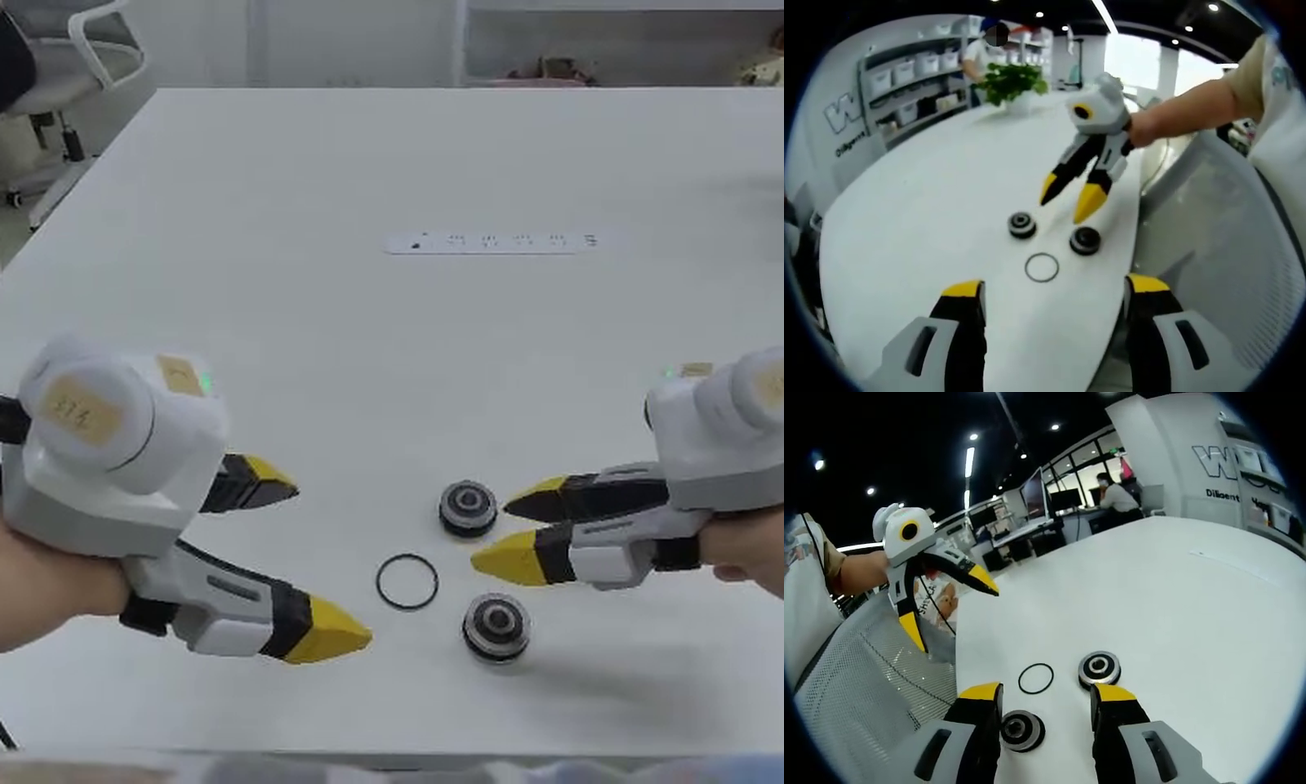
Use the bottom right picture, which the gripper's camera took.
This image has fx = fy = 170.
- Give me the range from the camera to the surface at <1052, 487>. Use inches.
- 140.7 in
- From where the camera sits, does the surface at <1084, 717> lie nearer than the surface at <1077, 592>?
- Yes
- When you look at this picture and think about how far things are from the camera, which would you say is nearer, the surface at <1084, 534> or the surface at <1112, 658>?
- The surface at <1112, 658>
